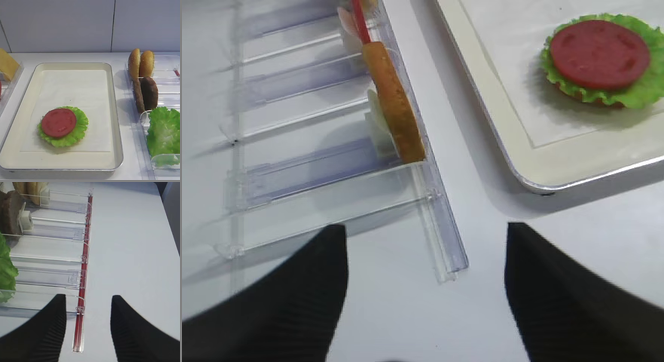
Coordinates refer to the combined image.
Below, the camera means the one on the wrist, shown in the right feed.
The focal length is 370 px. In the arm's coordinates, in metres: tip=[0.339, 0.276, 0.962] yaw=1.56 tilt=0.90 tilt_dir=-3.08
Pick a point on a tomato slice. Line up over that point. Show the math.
Tomato slice: pixel (600, 54)
Going straight down, the gripper lands at: (444, 318)
Gap right in the picture ≈ 0.145 m
Gap up in the picture ≈ 0.208 m
Picture right, in the arm's axes = (cos(yaw), sin(yaw)) = (cos(1.56), sin(1.56)) = (0.011, 1.000)
Picture up, in the arm's axes = (-sin(yaw), cos(yaw)) = (-1.000, 0.011)
Move = gap right × picture right + gap up × picture up = 0.145 × (0.011, 1.000) + 0.208 × (-1.000, 0.011) = (-0.206, 0.147) m
Target = tip + move = (0.339, 0.276) + (-0.206, 0.147) = (0.133, 0.423) m
Distance to move = √((-0.206)² + 0.147²) = 0.253 m
Lined up already (within 0.02 m)? 0.253 ≥ 0.02, so no
